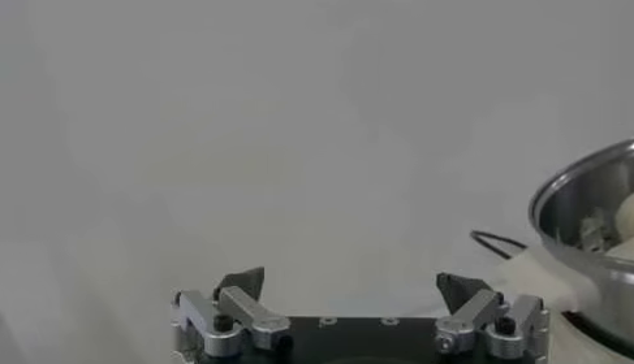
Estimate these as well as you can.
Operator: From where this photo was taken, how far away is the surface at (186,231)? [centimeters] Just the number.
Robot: 69.7
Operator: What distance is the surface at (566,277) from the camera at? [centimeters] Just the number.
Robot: 30.1
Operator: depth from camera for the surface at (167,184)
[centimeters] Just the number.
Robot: 68.3
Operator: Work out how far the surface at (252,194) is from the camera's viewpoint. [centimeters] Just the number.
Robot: 67.9
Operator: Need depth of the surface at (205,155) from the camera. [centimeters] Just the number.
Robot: 67.1
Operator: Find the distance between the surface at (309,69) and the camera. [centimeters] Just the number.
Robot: 63.5
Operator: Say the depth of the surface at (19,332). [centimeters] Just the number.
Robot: 74.2
